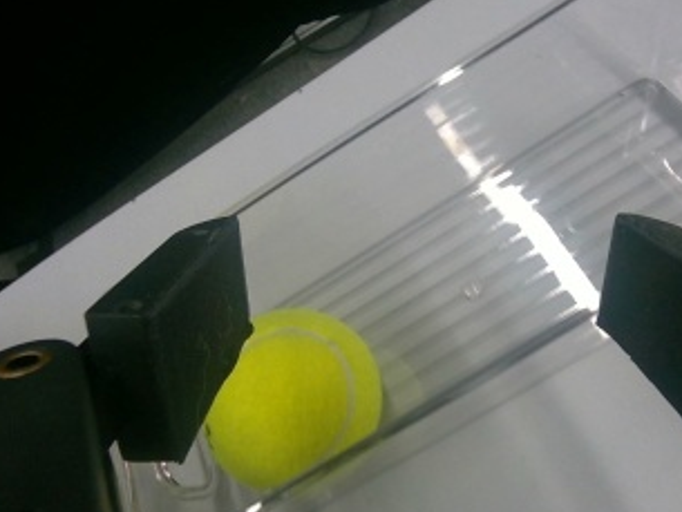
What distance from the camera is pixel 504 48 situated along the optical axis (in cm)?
25.6

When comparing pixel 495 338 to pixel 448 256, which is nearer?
pixel 495 338

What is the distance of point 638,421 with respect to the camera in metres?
0.170

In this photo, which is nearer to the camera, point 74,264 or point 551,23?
point 551,23

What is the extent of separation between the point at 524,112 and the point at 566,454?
0.522 ft

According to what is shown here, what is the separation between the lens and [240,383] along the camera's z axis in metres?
0.165

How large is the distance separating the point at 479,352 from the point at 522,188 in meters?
0.079

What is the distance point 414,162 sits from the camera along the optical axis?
0.250 metres

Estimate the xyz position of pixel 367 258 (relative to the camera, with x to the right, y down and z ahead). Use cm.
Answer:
(1.4, 0.1, 23.9)

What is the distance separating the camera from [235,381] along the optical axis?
0.545ft

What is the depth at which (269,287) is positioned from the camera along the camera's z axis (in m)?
0.257

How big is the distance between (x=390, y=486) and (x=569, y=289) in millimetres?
110

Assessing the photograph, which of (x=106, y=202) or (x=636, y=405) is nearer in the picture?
(x=636, y=405)

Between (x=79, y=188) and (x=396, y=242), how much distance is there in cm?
130.1

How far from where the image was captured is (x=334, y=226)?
10.02 inches

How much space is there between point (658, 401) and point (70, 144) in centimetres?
132.7

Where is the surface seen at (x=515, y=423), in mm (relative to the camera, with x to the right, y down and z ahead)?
(69, 67, 187)

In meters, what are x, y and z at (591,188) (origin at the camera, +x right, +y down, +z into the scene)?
(0.112, -0.030, 0.207)

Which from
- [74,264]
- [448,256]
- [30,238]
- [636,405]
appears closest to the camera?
[636,405]

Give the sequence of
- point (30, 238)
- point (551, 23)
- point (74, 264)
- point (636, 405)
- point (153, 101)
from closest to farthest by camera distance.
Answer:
1. point (636, 405)
2. point (551, 23)
3. point (74, 264)
4. point (153, 101)
5. point (30, 238)

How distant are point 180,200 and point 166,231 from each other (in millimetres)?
21

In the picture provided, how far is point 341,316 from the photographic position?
23.3 cm

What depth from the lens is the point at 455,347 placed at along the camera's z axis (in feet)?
0.674
